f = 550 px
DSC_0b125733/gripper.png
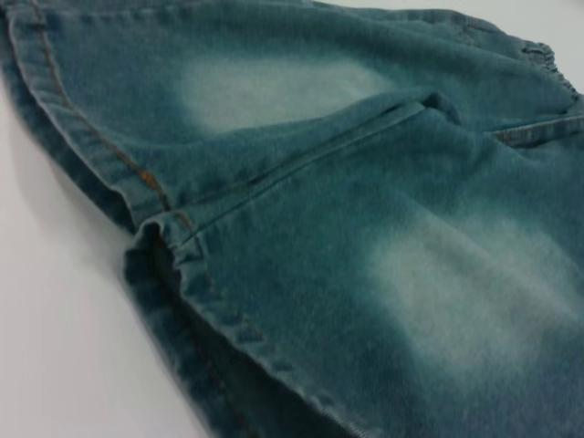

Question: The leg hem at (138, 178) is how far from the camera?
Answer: Roughly 232 mm.

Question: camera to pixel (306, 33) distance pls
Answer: 397 mm, roughly.

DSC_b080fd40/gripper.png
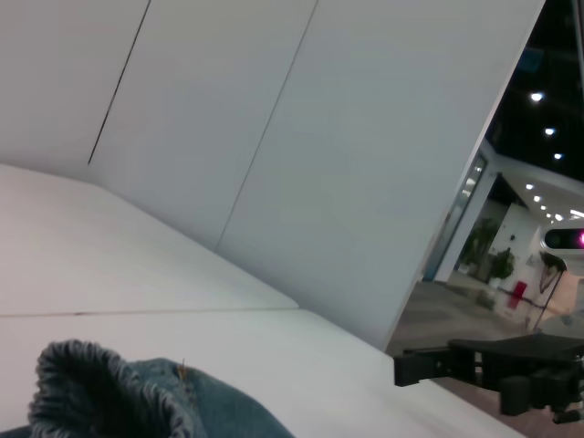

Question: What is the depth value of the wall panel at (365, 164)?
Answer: 984 mm or so.

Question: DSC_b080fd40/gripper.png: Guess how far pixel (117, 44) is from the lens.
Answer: The depth is 1172 mm.

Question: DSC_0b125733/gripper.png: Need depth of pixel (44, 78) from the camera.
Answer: Maybe 283 mm.

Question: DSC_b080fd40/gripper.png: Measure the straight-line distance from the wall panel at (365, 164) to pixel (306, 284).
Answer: About 240 mm apart.

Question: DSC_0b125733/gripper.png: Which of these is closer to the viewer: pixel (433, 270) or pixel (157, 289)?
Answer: It's pixel (157, 289).

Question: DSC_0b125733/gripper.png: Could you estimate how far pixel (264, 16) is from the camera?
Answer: The depth is 386 mm.

